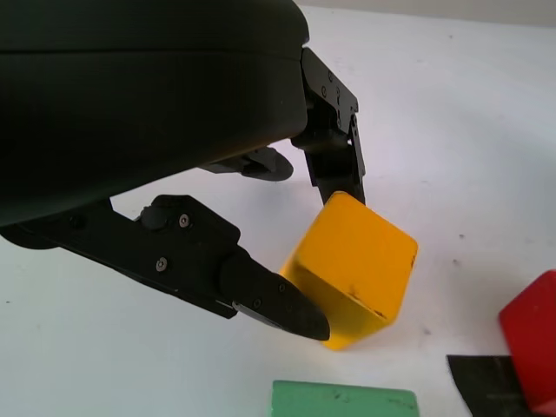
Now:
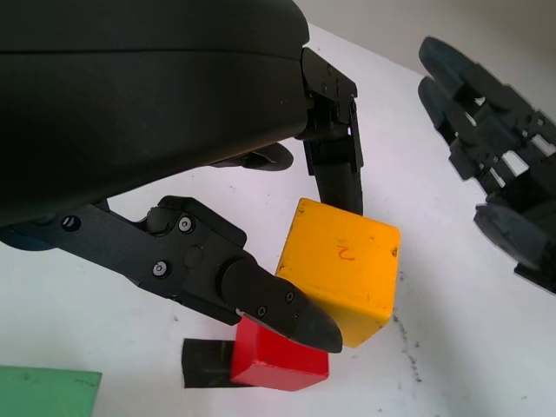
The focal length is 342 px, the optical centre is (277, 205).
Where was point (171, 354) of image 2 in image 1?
[438, 376]
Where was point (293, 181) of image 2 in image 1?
[487, 168]
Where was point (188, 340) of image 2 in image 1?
[450, 359]
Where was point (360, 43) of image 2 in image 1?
[492, 20]
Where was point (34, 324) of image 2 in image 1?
[289, 347]
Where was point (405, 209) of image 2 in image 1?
out of view
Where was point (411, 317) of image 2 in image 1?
out of view
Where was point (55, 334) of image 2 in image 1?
[311, 356]
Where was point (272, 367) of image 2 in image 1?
out of view
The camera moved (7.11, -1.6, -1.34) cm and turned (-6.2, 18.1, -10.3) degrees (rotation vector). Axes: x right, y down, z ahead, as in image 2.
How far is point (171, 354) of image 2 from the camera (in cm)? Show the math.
Match in image 1: (438, 376)
Lens distortion: small
With the camera's turn undone = (438, 376) rotated by (6.2, -18.1, 10.3) degrees = (291, 335)
Parallax in x = 291 - 171 = 120 px
Pixels from centre = 291 - 277 = 14 px
Depth = (focal length · move right - pixels from centre · move ahead) / parallax = (342 · 7.11 - 14 · (-1.34)) / 120 = (2431.62 - (-18.76)) / 120 = 2450.38 / 120 = 20.4 cm
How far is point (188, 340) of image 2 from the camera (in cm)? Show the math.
Match in image 1: (450, 359)
Lens distortion: small
With the camera's turn undone = (450, 359) rotated by (6.2, -18.1, 10.3) degrees = (303, 321)
Parallax in x = 303 - 188 = 115 px
Pixels from centre = 303 - 277 = 26 px
Depth = (focal length · move right - pixels from centre · move ahead) / parallax = (342 · 7.11 - 26 · (-1.34)) / 115 = (2431.62 - (-34.84)) / 115 = 2466.46 / 115 = 21.4 cm
